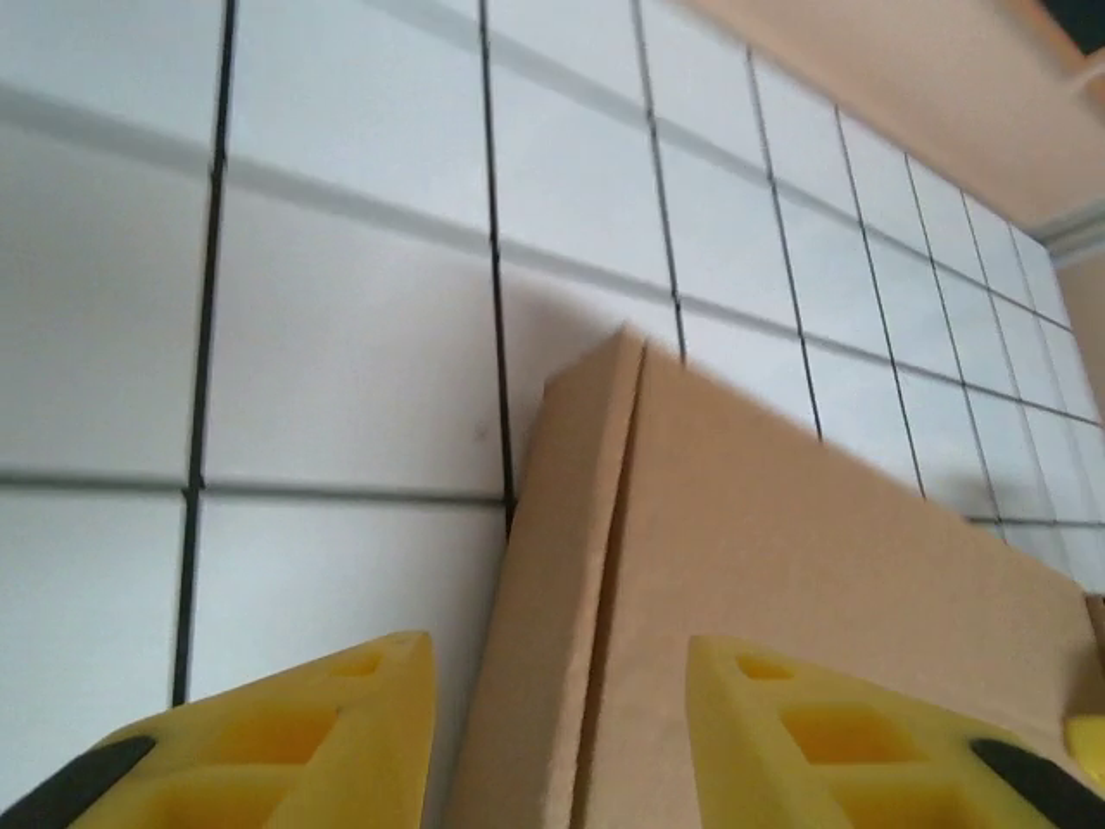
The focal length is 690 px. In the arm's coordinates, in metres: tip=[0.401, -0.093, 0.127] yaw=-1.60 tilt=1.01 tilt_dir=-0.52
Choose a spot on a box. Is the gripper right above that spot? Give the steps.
Box: pixel (681, 513)
Spot straight below the gripper: (297, 676)
Offset right in the picture: about 0.091 m
Offset up in the picture: about 0.047 m
Picture right, in the arm's axes = (cos(yaw), sin(yaw)) = (cos(-1.60), sin(-1.60)) = (-0.029, -1.000)
Picture up, in the arm's axes = (-sin(yaw), cos(yaw)) = (1.000, -0.029)
Move = offset right * picture right + offset up * picture up = 0.091 * (-0.029, -1.000) + 0.047 * (1.000, -0.029) = (0.044, -0.092) m
Goal = tip + move = (0.401, -0.093) + (0.044, -0.092) = (0.445, -0.185) m
Distance to move = sqrt(0.044^2 + (-0.092)^2) = 0.102 m
Lined up (within 0.02 m)? 0.102 >= 0.02, so no
